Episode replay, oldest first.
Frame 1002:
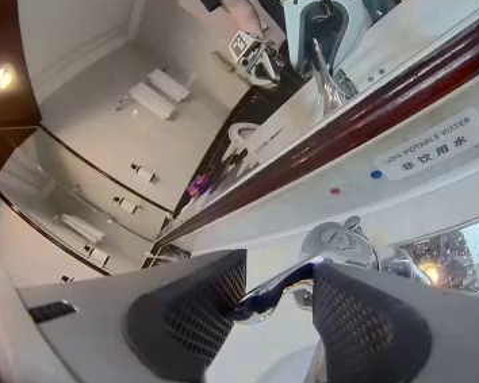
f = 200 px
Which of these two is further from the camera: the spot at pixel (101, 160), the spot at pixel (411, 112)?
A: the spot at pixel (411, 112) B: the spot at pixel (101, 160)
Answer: B
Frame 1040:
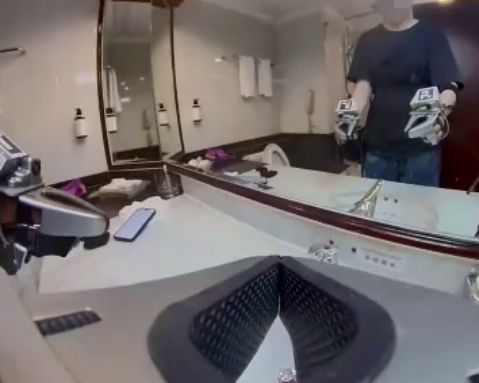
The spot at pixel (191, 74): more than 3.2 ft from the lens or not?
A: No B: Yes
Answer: B
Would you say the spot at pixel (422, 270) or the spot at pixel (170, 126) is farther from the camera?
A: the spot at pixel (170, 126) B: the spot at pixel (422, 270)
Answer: A
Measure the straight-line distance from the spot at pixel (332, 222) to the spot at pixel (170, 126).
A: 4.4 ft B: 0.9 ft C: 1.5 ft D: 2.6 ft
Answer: A
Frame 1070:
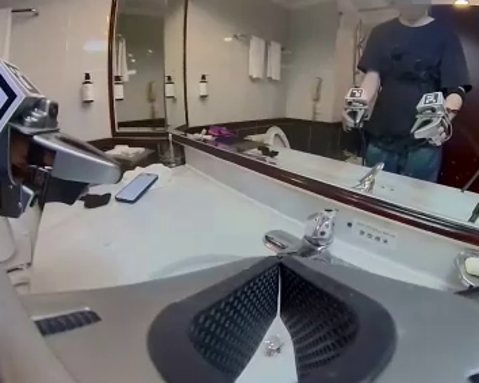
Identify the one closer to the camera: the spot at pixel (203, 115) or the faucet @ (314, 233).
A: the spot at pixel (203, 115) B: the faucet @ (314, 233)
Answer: B
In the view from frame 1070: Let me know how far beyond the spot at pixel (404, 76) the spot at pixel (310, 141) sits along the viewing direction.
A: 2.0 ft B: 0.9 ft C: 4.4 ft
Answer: C
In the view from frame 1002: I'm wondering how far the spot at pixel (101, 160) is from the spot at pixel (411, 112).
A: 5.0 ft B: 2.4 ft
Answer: A
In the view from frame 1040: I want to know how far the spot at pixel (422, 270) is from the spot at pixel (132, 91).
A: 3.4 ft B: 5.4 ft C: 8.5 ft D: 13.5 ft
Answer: B
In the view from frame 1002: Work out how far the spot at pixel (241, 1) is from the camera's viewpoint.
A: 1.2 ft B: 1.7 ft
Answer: B
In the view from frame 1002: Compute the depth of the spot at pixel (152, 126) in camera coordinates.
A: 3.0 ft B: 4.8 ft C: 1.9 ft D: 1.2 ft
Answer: B
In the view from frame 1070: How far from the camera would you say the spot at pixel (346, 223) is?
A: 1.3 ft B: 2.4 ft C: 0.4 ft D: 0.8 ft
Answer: A
